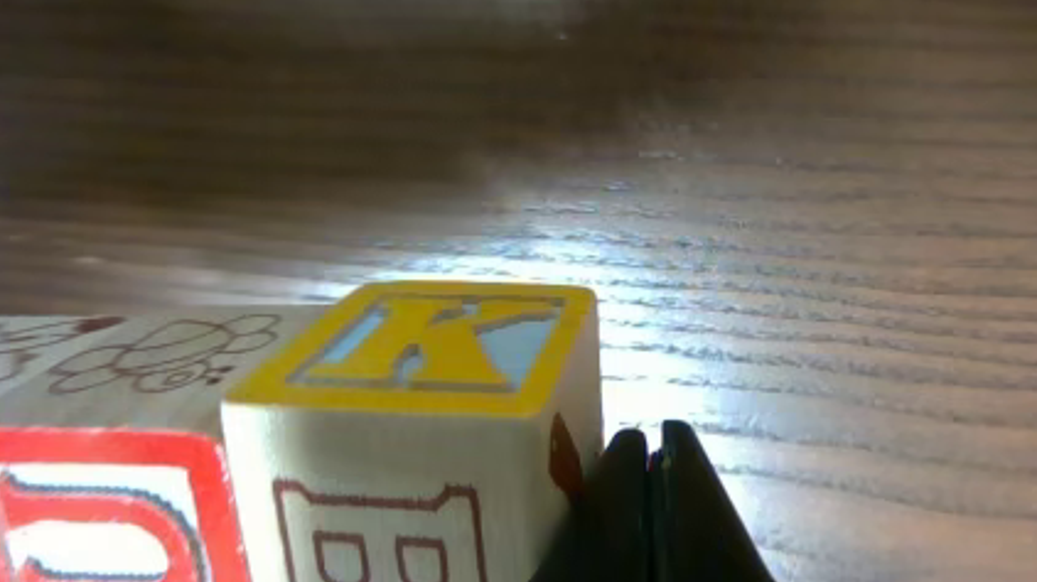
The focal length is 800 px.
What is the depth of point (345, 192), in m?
0.15
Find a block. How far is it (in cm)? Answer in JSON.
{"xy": [411, 426], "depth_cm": 7.3}
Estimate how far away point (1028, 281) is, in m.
0.14
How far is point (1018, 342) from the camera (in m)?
0.15
